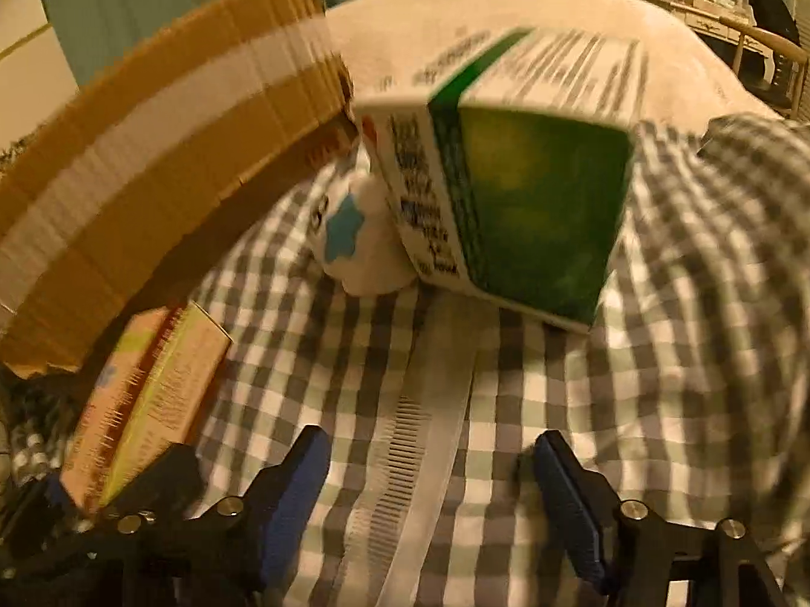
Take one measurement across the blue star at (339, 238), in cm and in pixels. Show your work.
Actual size ≈ 2.7 cm
Edges: (332, 261), (352, 197)
Size in pixels = √((352 - 332)² + (261 - 197)²) = 67 px
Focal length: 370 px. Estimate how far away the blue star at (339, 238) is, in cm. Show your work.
Depth = focal length · actual size / size in pixels = 370 · 2.7 / 67 = 14.9 cm
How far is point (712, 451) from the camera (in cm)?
10.0
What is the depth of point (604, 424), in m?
0.123
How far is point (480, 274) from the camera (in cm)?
13.1
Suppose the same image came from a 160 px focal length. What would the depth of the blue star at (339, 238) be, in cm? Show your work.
Depth = focal length · actual size / size in pixels = 160 · 2.7 / 67 = 6.4 cm
